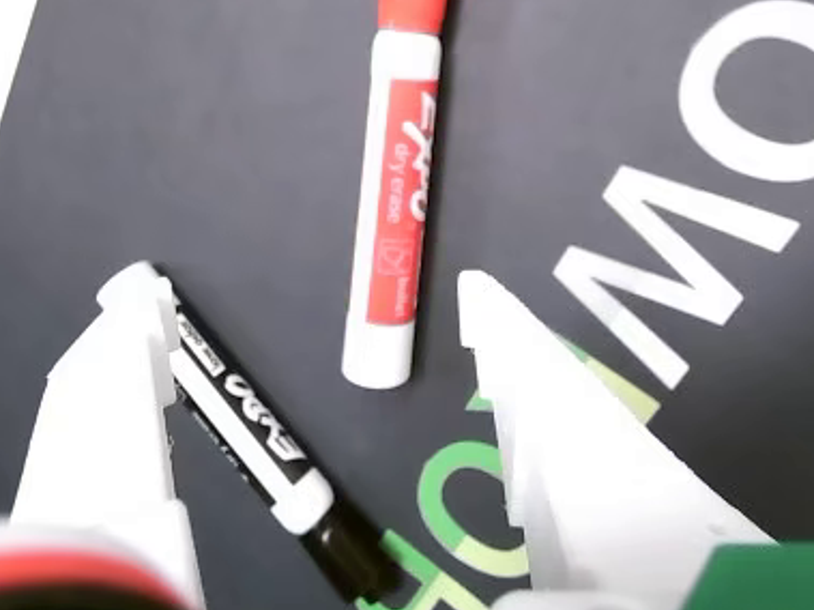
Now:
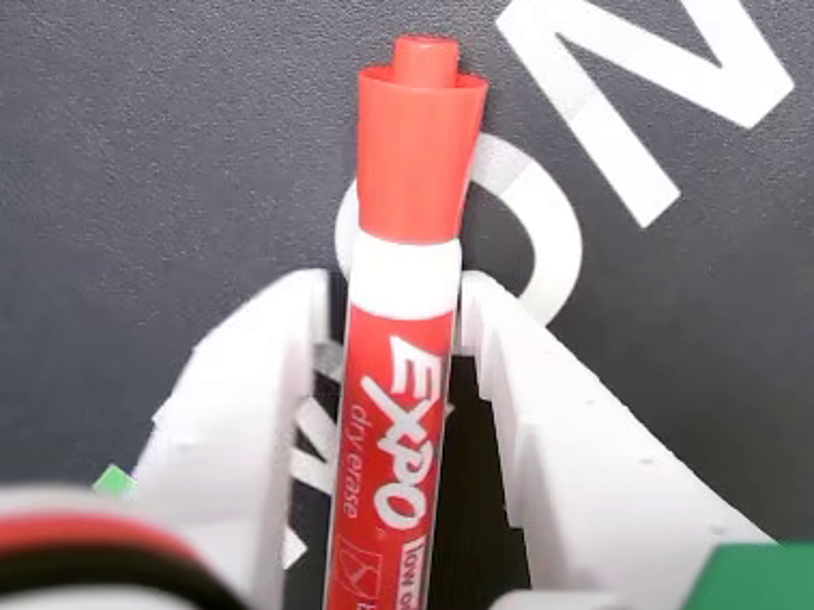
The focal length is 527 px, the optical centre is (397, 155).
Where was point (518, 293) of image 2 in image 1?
out of view
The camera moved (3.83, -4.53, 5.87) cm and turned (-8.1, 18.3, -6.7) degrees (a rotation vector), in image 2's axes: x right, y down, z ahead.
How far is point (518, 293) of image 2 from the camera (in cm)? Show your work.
In image 1: out of view, so can't triangulate
Estimated depth ≈ 11.2 cm
